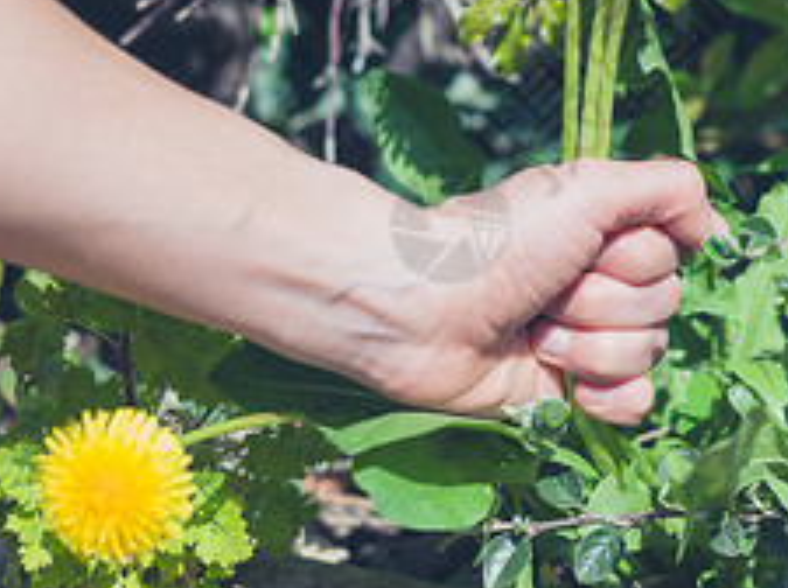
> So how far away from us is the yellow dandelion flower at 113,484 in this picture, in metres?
0.669 metres
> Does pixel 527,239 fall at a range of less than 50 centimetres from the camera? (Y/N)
N
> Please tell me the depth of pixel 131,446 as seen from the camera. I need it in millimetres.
680 millimetres
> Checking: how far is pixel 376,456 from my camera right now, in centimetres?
71.8 centimetres
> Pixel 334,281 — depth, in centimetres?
71.1 centimetres
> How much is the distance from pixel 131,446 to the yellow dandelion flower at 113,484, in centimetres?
1.5 centimetres
